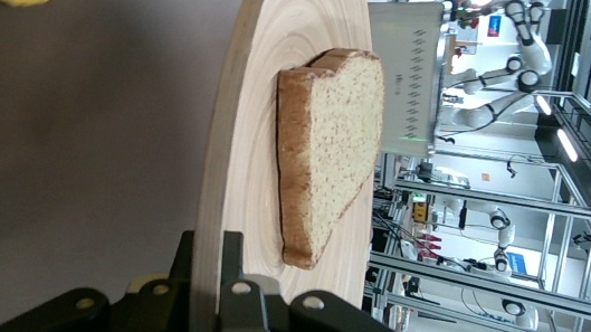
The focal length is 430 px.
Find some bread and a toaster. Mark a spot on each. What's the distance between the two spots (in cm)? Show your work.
Bread: at (330, 151), depth ≈ 25.2 cm
Toaster: at (408, 77), depth ≈ 62.6 cm
Gap in the image plane ≈ 20.6 cm
Depth gap = 62.6 - 25.2 = 37.4 cm
Total distance = √(gap in the image plane² + depth gap²) = √(20.6² + 37.4²) = 42.7 cm
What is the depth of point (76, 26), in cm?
23.3
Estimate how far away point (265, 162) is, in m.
0.220
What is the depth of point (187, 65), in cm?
33.3
